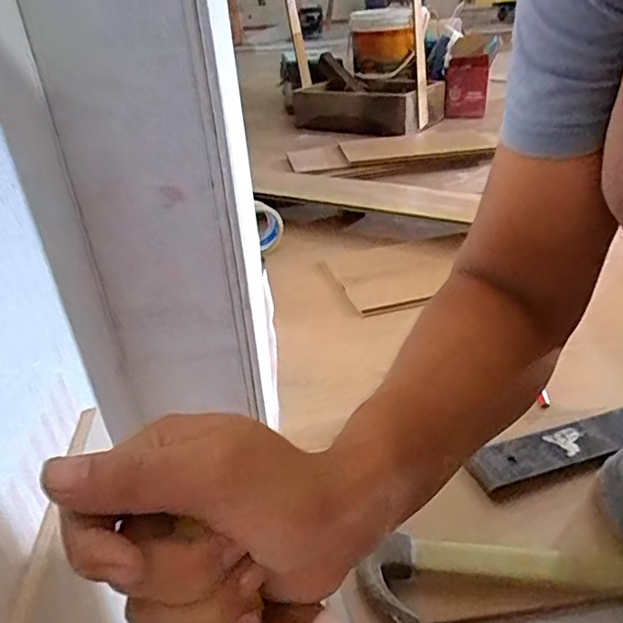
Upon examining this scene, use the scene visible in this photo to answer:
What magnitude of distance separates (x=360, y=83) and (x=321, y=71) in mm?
146

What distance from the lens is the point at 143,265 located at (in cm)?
37.2

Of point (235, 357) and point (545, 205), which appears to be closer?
point (545, 205)

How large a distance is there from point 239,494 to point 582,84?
26.0 cm

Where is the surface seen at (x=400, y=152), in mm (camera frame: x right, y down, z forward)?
(252, -451, 1535)

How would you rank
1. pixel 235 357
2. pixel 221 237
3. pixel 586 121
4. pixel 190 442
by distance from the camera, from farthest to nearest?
1. pixel 235 357
2. pixel 221 237
3. pixel 586 121
4. pixel 190 442

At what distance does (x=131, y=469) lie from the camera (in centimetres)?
20.4

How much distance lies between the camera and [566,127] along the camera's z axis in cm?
29.4

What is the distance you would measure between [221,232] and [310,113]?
1311 millimetres

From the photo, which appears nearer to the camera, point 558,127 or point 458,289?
point 558,127

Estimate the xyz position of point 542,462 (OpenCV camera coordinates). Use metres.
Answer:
(0.224, 0.147, 0.527)

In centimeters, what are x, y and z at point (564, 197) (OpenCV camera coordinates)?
(16.3, -7.3, 34.9)

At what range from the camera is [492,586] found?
435 mm

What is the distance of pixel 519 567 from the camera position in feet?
1.45

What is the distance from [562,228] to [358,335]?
422 mm

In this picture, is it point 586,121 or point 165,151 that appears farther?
point 165,151

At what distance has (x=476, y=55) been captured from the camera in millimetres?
1603

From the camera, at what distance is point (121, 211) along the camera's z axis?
347 mm

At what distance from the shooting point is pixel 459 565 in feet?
1.46

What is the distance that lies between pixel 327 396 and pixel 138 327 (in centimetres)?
30.3

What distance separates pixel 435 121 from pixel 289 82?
50.2 cm

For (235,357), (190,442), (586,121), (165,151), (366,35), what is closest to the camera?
(190,442)

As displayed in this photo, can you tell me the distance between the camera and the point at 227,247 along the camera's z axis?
0.38m
